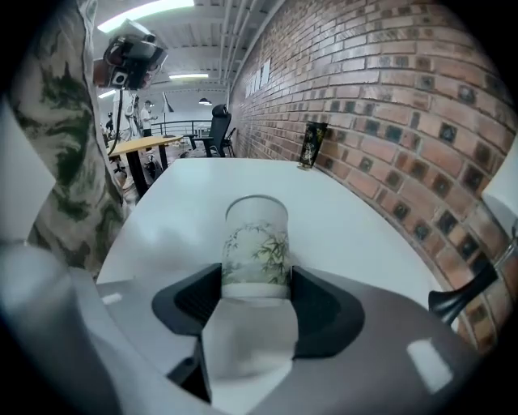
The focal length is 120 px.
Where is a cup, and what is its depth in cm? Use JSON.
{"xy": [256, 264], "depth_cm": 7.9}
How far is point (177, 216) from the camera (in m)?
0.183
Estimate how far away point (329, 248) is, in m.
0.173
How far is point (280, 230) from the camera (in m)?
0.096
